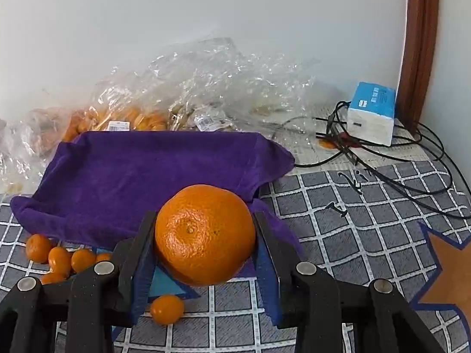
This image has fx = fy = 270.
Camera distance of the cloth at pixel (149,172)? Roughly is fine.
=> It's roughly 41 cm from the lens.
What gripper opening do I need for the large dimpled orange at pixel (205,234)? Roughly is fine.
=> I'd say 4 cm.
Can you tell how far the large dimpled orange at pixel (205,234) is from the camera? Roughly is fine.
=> 9 cm, roughly.
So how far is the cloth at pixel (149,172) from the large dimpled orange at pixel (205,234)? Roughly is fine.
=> My estimate is 33 cm.
